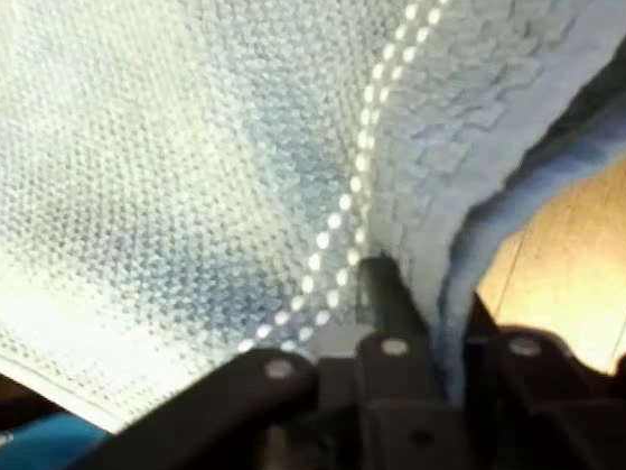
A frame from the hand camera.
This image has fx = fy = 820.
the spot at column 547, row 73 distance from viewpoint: 14.3 centimeters.
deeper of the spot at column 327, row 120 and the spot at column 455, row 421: The spot at column 327, row 120.
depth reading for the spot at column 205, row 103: 18.6 centimeters.
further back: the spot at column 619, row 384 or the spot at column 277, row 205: The spot at column 277, row 205.
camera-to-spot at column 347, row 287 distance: 16.9 centimeters.
